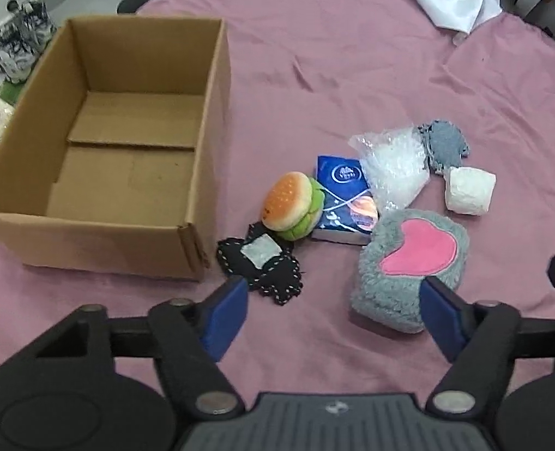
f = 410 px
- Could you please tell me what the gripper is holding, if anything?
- Nothing, it's empty
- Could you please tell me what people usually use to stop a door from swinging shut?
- A doorstop
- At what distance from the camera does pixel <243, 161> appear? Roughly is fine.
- About 0.36 metres.
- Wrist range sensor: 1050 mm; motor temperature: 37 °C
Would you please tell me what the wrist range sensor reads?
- The wrist range sensor reads 1050 mm.
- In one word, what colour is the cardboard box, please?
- Brown
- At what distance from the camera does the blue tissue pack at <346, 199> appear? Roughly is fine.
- About 0.32 metres.
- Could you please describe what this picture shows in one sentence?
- A robot's gripper is above a pink cloth on which there are an open cardboard box, a toy burger, a blue packet, a fuzzy grey item with a pink patch and a few other small things.
